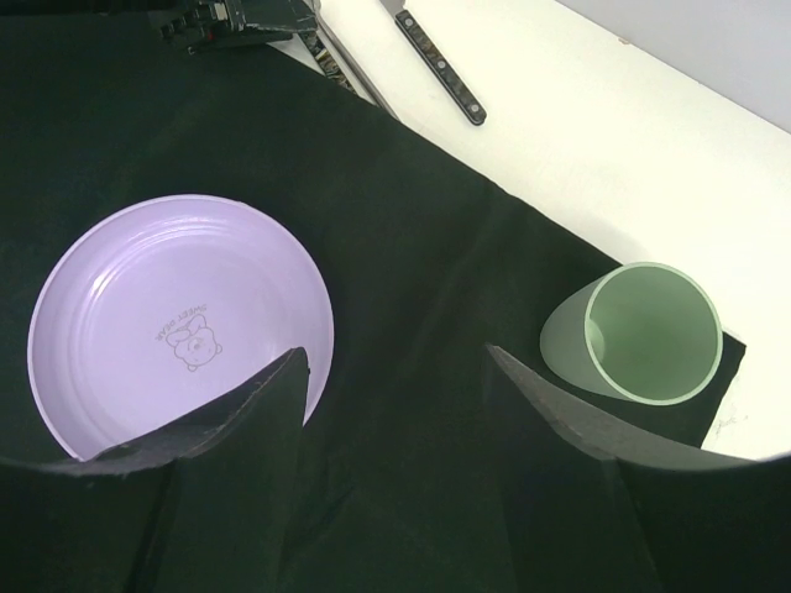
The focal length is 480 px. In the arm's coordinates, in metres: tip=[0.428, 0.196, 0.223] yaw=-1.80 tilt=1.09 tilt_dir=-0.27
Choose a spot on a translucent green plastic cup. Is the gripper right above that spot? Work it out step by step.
Translucent green plastic cup: at (635, 336)
Going straight down, the gripper lands at: (375, 383)
Error right in the image: about 0.177 m
Error up in the image: about 0.031 m
Image right, in the arm's axes = (cos(yaw), sin(yaw)) = (cos(-1.80), sin(-1.80)) = (-0.227, -0.974)
Image up, in the arm's axes = (-sin(yaw), cos(yaw)) = (0.974, -0.227)
Move = error right * image right + error up * image up = 0.177 * (-0.227, -0.974) + 0.031 * (0.974, -0.227) = (-0.010, -0.179) m
Goal = tip + move = (0.428, 0.196) + (-0.010, -0.179) = (0.418, 0.017) m
Distance to move = sqrt((-0.010)^2 + (-0.179)^2) = 0.179 m
Lined up (within 0.02 m)? 0.179 >= 0.02, so no
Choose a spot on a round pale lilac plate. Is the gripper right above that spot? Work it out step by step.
Round pale lilac plate: at (186, 290)
Going straight down, the gripper lands at: (375, 383)
Error right in the image: about -0.136 m
Error up in the image: about 0.064 m
Image right, in the arm's axes = (cos(yaw), sin(yaw)) = (cos(-1.80), sin(-1.80)) = (-0.227, -0.974)
Image up, in the arm's axes = (-sin(yaw), cos(yaw)) = (0.974, -0.227)
Move = error right * image right + error up * image up = -0.136 * (-0.227, -0.974) + 0.064 * (0.974, -0.227) = (0.093, 0.118) m
Goal = tip + move = (0.428, 0.196) + (0.093, 0.118) = (0.521, 0.314) m
Distance to move = sqrt(0.093^2 + 0.118^2) = 0.150 m
Lined up (within 0.02 m)? 0.150 >= 0.02, so no
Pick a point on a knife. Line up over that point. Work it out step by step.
Knife: at (410, 27)
Going straight down, the gripper lands at: (375, 383)
Error right in the image: about 0.025 m
Error up in the image: about 0.287 m
Image right, in the arm's axes = (cos(yaw), sin(yaw)) = (cos(-1.80), sin(-1.80)) = (-0.227, -0.974)
Image up, in the arm's axes = (-sin(yaw), cos(yaw)) = (0.974, -0.227)
Move = error right * image right + error up * image up = 0.025 * (-0.227, -0.974) + 0.287 * (0.974, -0.227) = (0.274, -0.089) m
Goal = tip + move = (0.428, 0.196) + (0.274, -0.089) = (0.702, 0.107) m
Distance to move = sqrt(0.274^2 + (-0.089)^2) = 0.288 m
Lined up before the move (within 0.02 m)? 0.288 >= 0.02, so no
